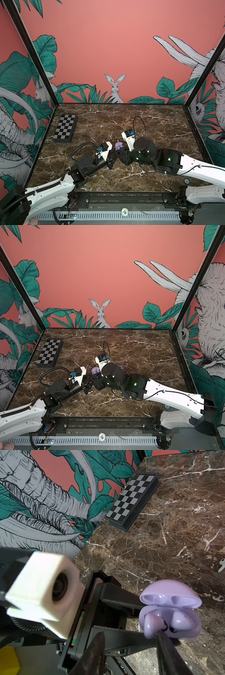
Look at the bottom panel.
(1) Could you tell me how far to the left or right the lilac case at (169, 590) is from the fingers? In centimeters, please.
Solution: right by 3.2 centimeters
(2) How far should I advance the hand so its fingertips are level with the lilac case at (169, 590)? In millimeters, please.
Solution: approx. 19 millimeters
